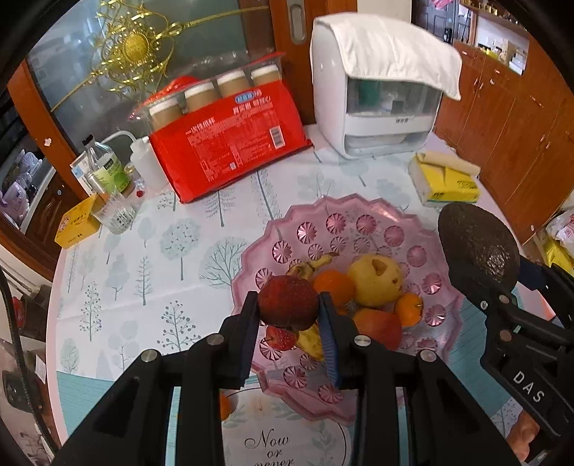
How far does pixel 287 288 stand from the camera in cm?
10.6

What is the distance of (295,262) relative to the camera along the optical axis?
0.954 ft

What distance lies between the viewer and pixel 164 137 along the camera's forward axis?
30.7cm

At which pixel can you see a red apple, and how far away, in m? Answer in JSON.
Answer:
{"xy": [380, 328], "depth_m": 0.201}

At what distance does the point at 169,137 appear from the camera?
311 millimetres

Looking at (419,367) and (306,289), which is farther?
(306,289)

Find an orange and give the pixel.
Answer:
(223, 406)

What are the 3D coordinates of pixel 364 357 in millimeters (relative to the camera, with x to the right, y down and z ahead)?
(27, 43, 65)

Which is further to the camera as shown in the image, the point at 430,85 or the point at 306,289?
the point at 430,85

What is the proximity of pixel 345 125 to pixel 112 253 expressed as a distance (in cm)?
52.7

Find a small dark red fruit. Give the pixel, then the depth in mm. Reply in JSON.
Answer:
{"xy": [288, 302], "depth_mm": 103}

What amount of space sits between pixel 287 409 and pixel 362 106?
18.37 inches

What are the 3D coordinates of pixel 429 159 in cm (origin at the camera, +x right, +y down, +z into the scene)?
(25.2, -13.4, 32.0)

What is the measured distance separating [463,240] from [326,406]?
189mm

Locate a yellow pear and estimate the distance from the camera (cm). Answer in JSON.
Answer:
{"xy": [376, 279], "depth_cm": 23.3}

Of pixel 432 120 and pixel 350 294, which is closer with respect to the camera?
pixel 350 294

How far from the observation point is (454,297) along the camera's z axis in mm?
204

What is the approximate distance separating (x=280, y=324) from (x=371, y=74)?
0.341 metres

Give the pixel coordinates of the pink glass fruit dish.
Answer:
(344, 221)

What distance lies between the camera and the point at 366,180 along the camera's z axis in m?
0.400

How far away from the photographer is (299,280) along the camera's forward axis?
4.43 inches

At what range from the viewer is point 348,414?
152 mm

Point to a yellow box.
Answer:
[78,221]
